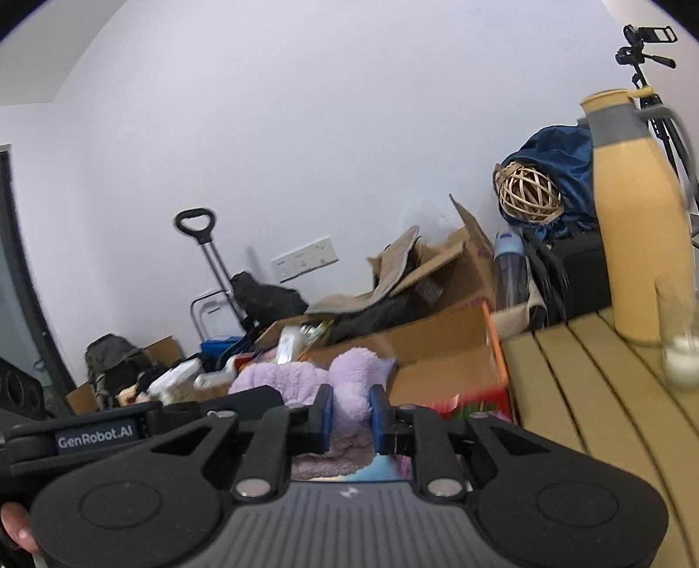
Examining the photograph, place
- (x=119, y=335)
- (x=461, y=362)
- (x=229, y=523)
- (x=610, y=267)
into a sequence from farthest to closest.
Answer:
(x=119, y=335) → (x=461, y=362) → (x=610, y=267) → (x=229, y=523)

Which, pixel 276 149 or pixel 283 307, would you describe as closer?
pixel 283 307

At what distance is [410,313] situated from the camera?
0.57m

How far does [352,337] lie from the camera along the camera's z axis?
0.61m

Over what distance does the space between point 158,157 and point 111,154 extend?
41.7cm

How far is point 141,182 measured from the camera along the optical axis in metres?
1.27

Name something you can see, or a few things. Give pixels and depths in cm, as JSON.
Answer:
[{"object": "bench", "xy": [591, 394], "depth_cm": 26.6}]

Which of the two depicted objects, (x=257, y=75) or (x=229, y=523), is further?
(x=257, y=75)

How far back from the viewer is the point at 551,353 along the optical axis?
37.4 cm

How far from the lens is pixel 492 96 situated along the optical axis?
82.7 cm

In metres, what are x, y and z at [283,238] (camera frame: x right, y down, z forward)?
(-0.237, -0.168, 1.160)

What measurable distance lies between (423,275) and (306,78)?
0.85m

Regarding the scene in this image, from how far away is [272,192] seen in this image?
1.13 metres

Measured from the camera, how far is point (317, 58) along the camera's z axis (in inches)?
37.04

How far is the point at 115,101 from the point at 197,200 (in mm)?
898

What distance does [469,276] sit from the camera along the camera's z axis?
0.63m

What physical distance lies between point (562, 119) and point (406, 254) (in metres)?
0.72

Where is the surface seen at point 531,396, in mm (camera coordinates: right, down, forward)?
(210, 125, 316)
